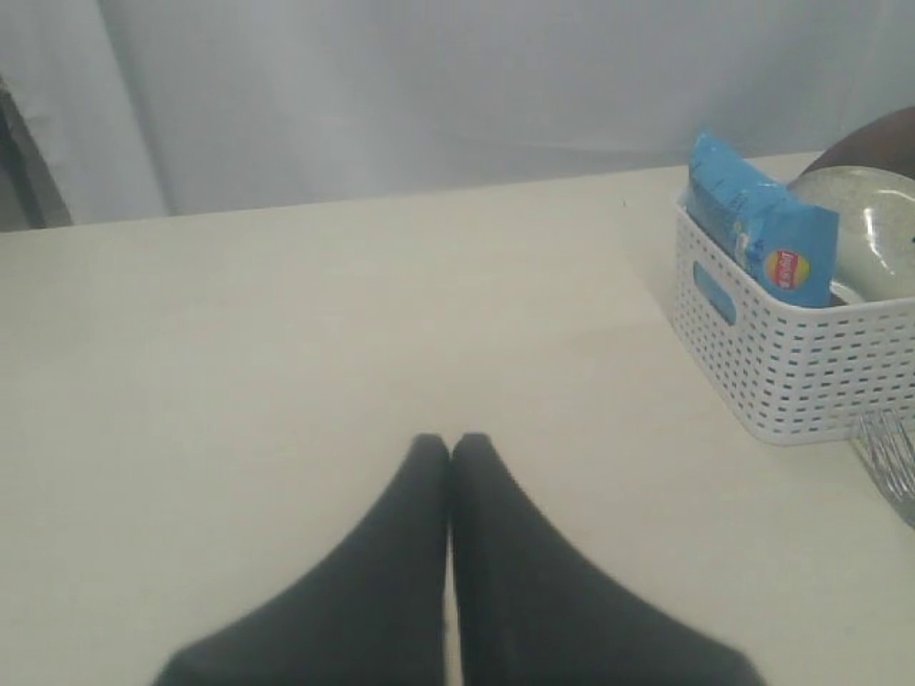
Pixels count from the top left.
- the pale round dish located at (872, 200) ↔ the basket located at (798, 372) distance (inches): 3.6
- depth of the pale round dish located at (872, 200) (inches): 13.6
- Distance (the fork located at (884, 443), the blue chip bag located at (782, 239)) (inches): 5.1
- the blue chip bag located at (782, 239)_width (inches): 1.7
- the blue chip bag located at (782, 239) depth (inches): 12.6
